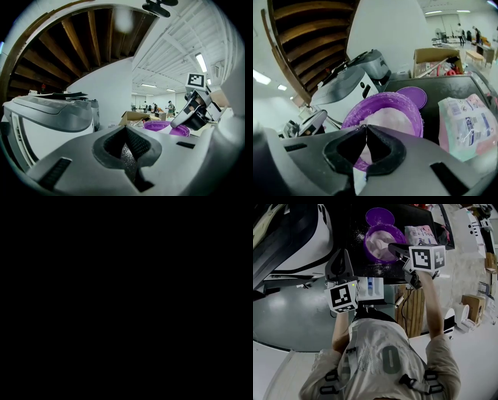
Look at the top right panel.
Query: how far apart the surface at (359, 111) and the surface at (422, 103)
(Unit: cm) Answer in a sentence.
Result: The actual distance between the surface at (359, 111) and the surface at (422, 103) is close to 26.4 centimeters.
Query: Say the depth of the surface at (422, 103). (Unit: cm) Answer in a sentence.
Result: Along the camera's viewing axis, the surface at (422, 103) is 26.9 centimeters out.
Query: Less than 40 centimeters between the lens and the surface at (355, 59)?
Result: Nope.
Query: Checking: how far is the surface at (311, 59) from my camera right now? (Unit: cm) Answer in a sentence.
Result: The distance between the lens and the surface at (311, 59) is 72.6 centimeters.
Query: What is the depth value of the surface at (359, 111)? (Unit: cm) Answer in a sentence.
Result: In this image, the depth of the surface at (359, 111) is roughly 18.4 centimeters.
